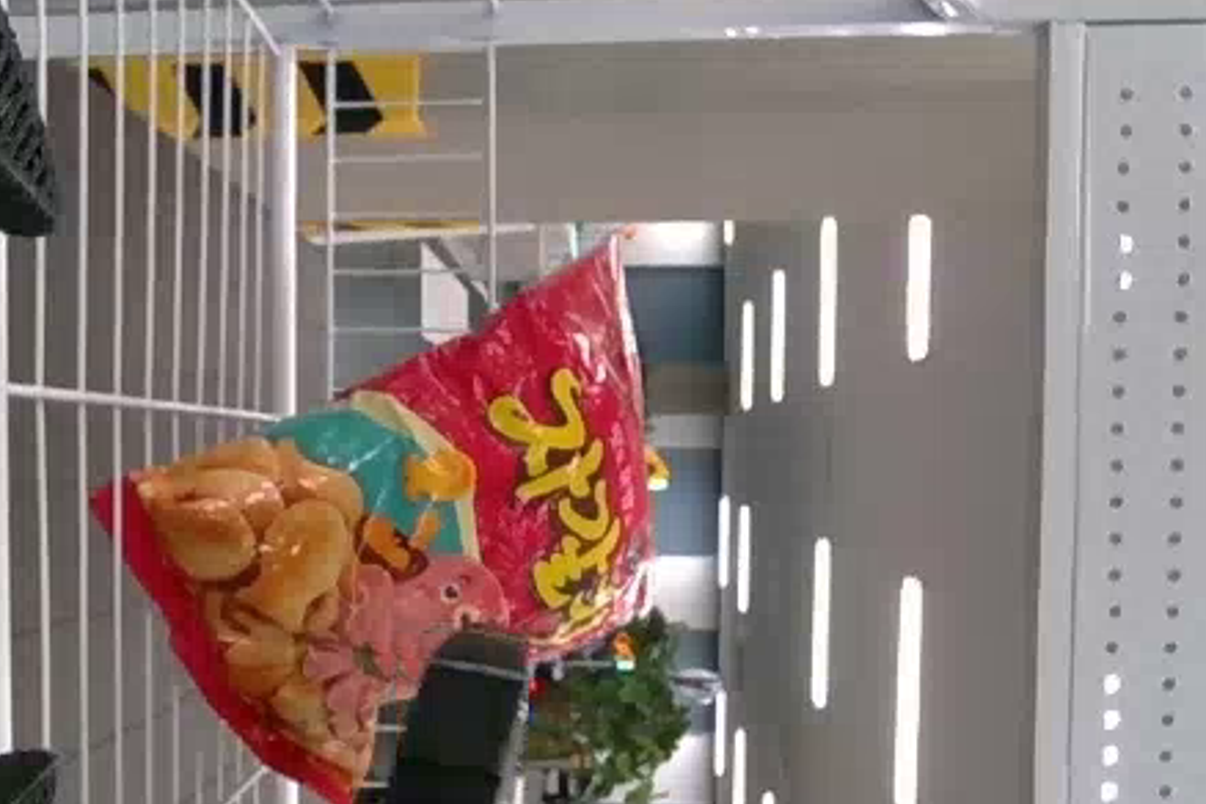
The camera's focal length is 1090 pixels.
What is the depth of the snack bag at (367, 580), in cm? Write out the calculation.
Physical size ≈ 19.4 cm
Edge pixels: (189, 667), (642, 447)
Size in pixels = √((642 - 189)² + (667 - 447)²) = 504 px
Distance = focal length · physical size / size in pixels = 1090 · 19.4 / 504 = 42.0 cm
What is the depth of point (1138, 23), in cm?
46.3
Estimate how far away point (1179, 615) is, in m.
0.471
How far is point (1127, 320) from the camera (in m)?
0.468
